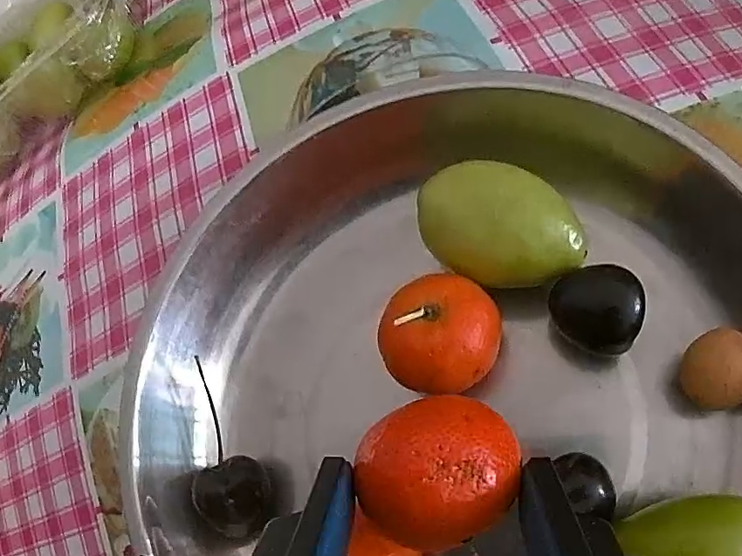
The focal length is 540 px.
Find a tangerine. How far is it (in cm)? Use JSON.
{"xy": [440, 462], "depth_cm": 10.8}
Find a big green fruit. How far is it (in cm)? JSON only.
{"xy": [493, 222], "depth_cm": 15.1}
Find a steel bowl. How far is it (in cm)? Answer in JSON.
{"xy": [280, 281], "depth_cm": 19.3}
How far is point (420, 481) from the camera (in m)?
0.108
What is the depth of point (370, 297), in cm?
18.8
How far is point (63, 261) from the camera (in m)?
0.234
